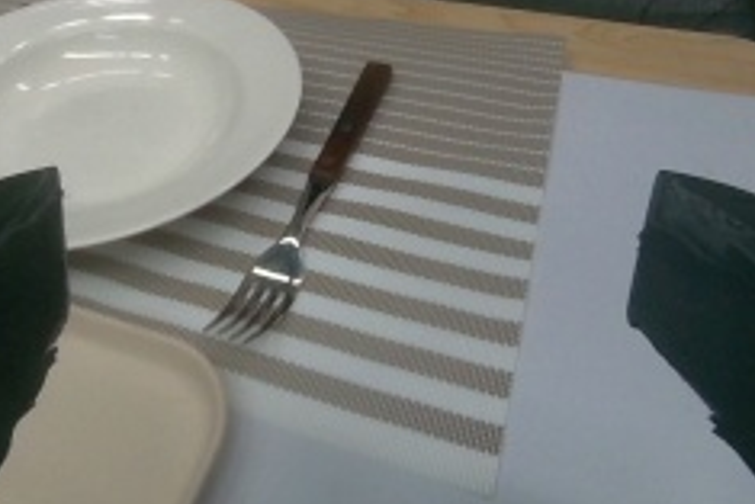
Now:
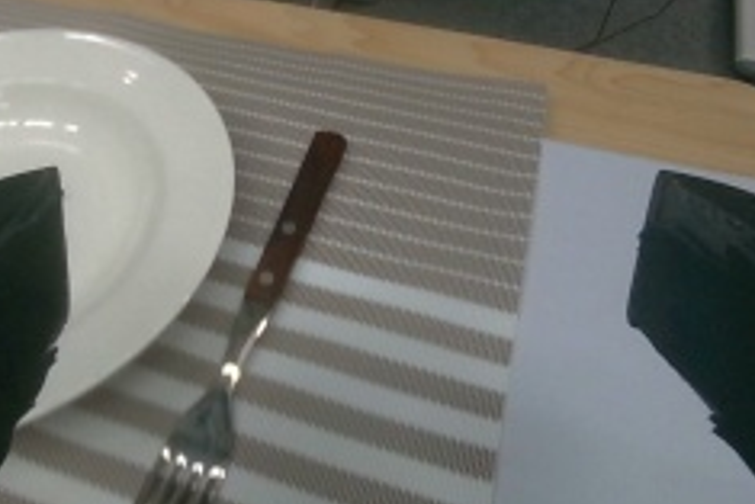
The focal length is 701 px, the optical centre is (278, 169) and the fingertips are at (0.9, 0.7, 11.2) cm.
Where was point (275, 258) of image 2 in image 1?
[334, 148]
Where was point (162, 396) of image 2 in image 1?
[240, 245]
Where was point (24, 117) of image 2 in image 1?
[127, 49]
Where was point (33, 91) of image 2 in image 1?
[133, 31]
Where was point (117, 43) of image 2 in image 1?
out of view
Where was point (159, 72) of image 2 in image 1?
[237, 14]
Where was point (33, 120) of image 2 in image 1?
[135, 52]
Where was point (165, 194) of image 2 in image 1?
[243, 99]
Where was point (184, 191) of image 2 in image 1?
[258, 97]
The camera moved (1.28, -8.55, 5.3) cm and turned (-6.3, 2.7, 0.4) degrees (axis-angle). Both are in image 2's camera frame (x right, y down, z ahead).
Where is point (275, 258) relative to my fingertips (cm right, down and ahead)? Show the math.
In image 1: (334, 148)
Lens distortion: small
With the camera's turn undone = (334, 148) rotated by (6.3, -2.7, -0.4) degrees = (301, 70)
Parallax in y = 70 - 258 = -188 px
Pixels from centre = 70 - 169 = -99 px
Depth = (focal length · move down - pixels from centre · move ahead) / parallax = (701 · (-8.55) - (-99) · 5.3) / (-188) = (-5993.55 - (-524.7)) / (-188) = -5468.85 / (-188) = 29.1 cm
Right of the camera = (x - centre x) · depth / focal length = (275 - 278) · 29.1 / 701 = -0.1 cm
Down from the camera = (y - centre y) · depth / focal length = (258 - 169) · 29.1 / 701 = 3.7 cm
Offset = (right, down, depth) - fingertips = (-0.1, 3.7, 29.1) - (0.9, 0.7, 11.2) = (-1.0, 3.0, 17.9) cm
Is that point where the fingertips would close? no
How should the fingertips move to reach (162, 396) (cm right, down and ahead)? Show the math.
In image 1: (240, 245)
Lens distortion: small
With the camera's turn undone = (240, 245) rotated by (6.3, -2.7, -0.4) degrees = (207, 168)
Parallax in y = 168 - 396 = -228 px
Pixels from centre = 168 - 169 = -1 px
Depth = (focal length · move down - pixels from centre · move ahead) / parallax = (701 · (-8.55) - (-1) · 5.3) / (-228) = (-5993.55 - (-5.3)) / (-228) = -5988.25 / (-228) = 26.3 cm
Right of the camera = (x - centre x) · depth / focal length = (162 - 278) · 26.3 / 701 = -4.4 cm
Down from the camera = (y - centre y) · depth / focal length = (396 - 169) · 26.3 / 701 = 8.5 cm
Offset = (right, down, depth) - fingertips = (-4.4, 8.5, 26.3) - (0.9, 0.7, 11.2) = (-5.3, 7.8, 15.1) cm
Is that point where the fingertips would close? no
